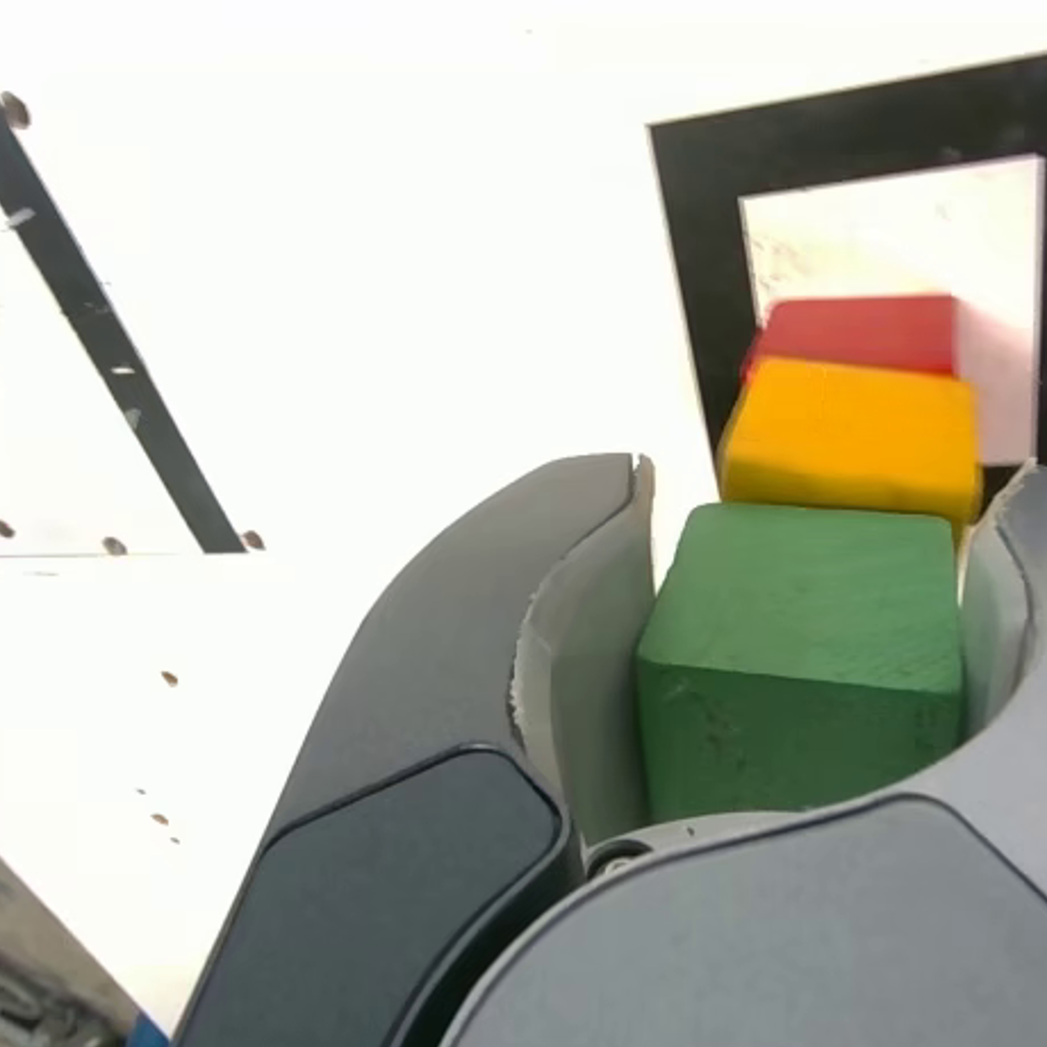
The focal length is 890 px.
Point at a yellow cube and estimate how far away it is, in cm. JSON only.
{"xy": [854, 440], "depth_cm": 14.0}
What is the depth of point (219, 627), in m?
0.333
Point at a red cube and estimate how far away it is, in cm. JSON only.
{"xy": [854, 331], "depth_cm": 18.3}
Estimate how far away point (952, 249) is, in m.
0.190
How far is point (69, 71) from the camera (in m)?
0.220
